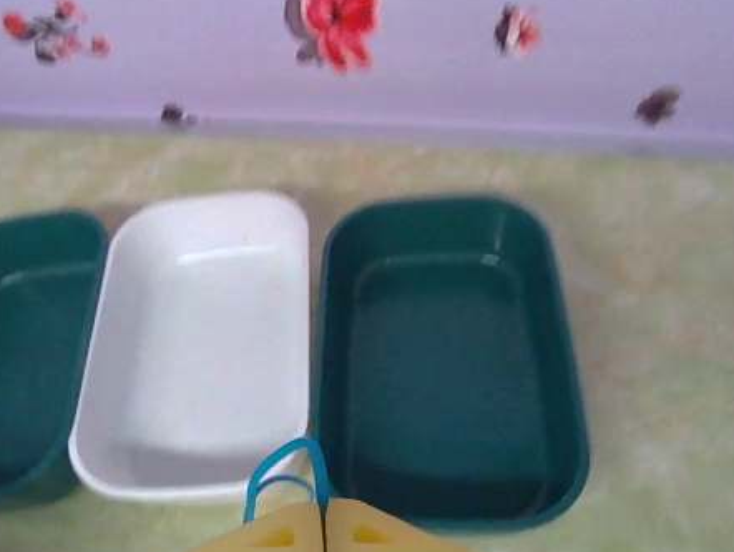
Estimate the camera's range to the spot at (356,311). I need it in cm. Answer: Somewhere near 51.9 cm.
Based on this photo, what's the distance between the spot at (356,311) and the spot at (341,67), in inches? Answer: Around 9.8 in, point to point.
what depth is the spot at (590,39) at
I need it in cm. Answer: 55.3 cm or so.
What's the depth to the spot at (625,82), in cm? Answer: Estimated at 58.1 cm.
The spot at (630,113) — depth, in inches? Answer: About 23.9 in.
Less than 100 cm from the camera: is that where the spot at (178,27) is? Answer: yes
